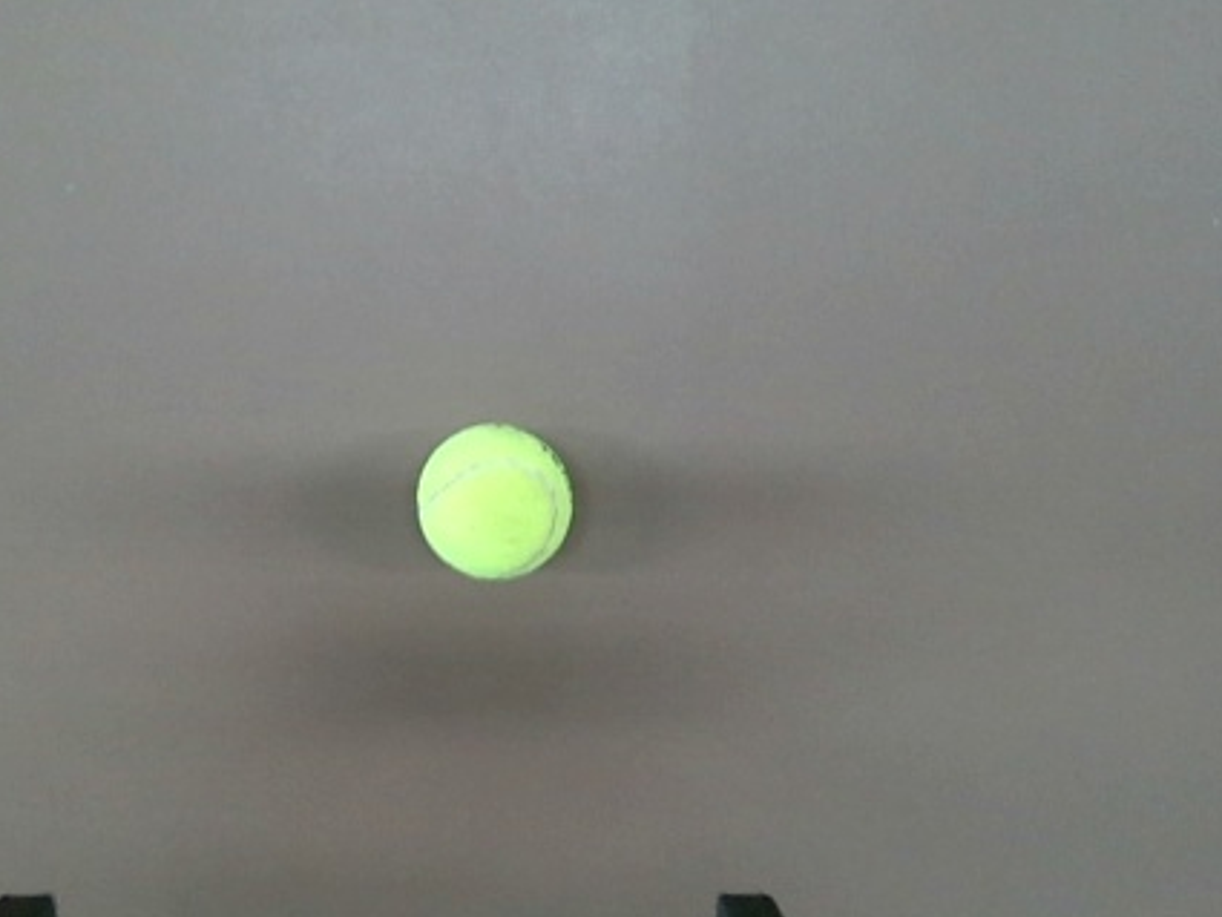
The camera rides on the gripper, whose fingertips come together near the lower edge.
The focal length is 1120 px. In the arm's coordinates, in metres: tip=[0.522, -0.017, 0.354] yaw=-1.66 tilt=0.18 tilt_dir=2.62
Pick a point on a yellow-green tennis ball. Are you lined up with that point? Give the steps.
Yellow-green tennis ball: at (493, 481)
Spot straight below the gripper: (490, 461)
Offset right in the picture ≈ 0.001 m
Offset up in the picture ≈ -0.008 m
Picture right, in the arm's axes = (cos(yaw), sin(yaw)) = (cos(-1.66), sin(-1.66)) = (-0.089, -0.996)
Picture up, in the arm's axes = (-sin(yaw), cos(yaw)) = (0.996, -0.089)
Move = offset right · picture right + offset up · picture up = 0.001 · (-0.089, -0.996) + (-0.008) · (0.996, -0.089) = (-0.008, 0.000) m
Goal = tip + move = (0.522, -0.017) + (-0.008, 0.000) = (0.514, -0.017) m
Distance to move = √((-0.008)² + 0.000²) = 0.008 m
Lined up (within 0.02 m)? 0.008 < 0.02, so yes
